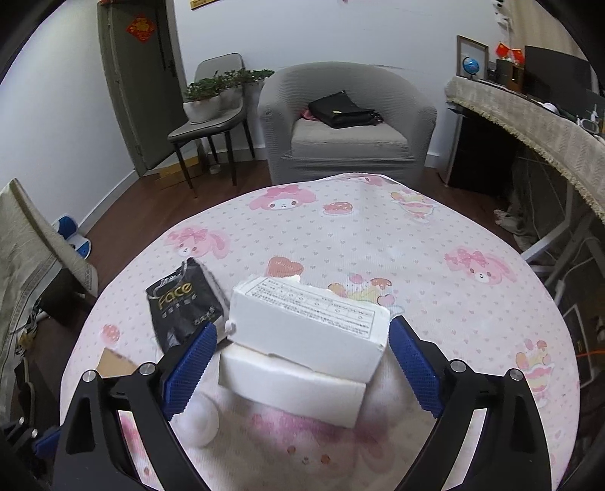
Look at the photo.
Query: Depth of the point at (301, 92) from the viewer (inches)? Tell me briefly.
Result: The point at (301, 92) appears at a camera distance of 39.8 inches.
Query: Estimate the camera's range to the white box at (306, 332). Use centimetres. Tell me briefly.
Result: From the lens, the white box at (306, 332) is about 9.8 centimetres away.
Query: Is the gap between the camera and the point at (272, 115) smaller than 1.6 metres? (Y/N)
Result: Y.
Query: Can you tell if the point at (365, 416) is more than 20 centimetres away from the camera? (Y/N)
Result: N.
